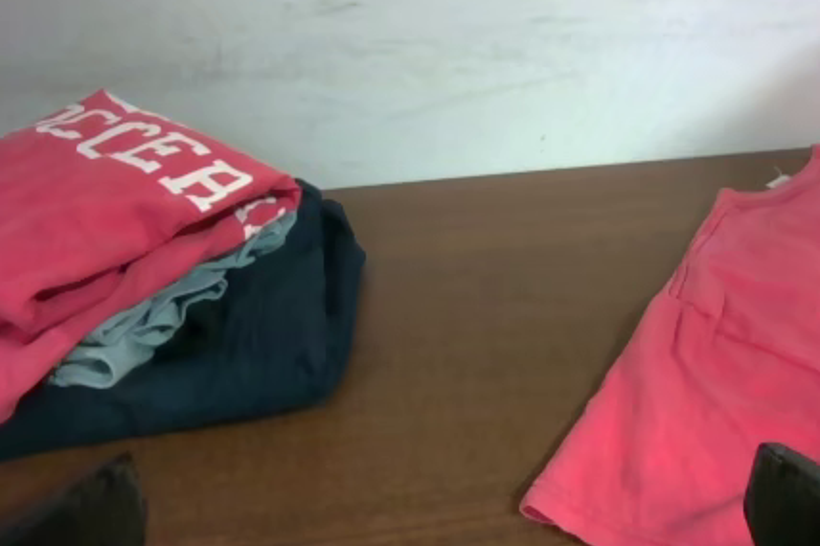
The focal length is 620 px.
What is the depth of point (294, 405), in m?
0.339
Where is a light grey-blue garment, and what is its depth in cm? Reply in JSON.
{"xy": [113, 351], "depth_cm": 31.5}
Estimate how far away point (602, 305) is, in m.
0.425
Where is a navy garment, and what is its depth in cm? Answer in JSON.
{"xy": [250, 364], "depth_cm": 33.5}
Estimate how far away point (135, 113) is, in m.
0.433
